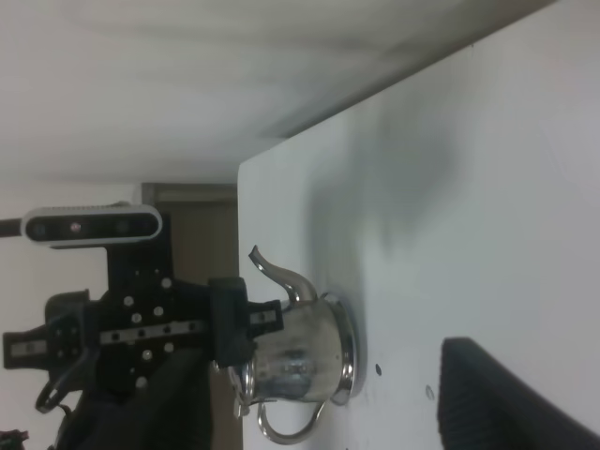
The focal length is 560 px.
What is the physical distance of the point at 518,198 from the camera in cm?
26.9

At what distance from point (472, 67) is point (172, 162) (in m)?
0.550

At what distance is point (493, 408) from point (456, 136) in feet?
0.827

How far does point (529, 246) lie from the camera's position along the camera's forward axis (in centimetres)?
26.2

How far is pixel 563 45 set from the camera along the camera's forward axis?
245 millimetres

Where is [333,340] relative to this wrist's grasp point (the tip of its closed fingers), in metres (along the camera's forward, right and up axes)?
(0.319, 0.023, -0.056)

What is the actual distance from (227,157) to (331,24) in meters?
0.420

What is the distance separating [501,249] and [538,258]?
1.02 inches

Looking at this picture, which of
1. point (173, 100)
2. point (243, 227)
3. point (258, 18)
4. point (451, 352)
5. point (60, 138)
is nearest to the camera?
point (451, 352)

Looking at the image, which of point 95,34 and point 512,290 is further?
point 95,34

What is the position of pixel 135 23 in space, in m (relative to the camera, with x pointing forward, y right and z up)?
(0.344, -0.098, 0.124)

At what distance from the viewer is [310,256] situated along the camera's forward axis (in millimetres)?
569

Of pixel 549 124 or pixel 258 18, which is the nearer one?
pixel 549 124

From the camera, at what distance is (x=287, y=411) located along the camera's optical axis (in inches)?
25.05

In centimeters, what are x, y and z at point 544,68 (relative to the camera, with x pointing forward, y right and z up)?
(25.7, 11.1, 7.2)

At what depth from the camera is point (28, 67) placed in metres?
0.411

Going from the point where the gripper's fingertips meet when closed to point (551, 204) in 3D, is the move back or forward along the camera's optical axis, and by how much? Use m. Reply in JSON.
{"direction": "forward", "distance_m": 0.129}

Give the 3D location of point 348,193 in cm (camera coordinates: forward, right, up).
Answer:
(47.2, 4.2, 2.9)

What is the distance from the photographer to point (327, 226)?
1.716 feet

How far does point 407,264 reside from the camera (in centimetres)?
37.6

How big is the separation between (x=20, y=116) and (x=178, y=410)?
528mm

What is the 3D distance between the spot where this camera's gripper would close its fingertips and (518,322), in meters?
0.181

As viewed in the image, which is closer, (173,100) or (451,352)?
(451,352)

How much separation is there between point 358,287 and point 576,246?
9.18 inches

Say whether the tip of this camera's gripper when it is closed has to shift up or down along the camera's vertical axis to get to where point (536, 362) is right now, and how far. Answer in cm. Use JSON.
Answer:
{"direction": "down", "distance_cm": 3.0}

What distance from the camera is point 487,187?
0.292 metres

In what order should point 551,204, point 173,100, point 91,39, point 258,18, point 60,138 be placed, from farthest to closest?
point 60,138
point 173,100
point 91,39
point 258,18
point 551,204
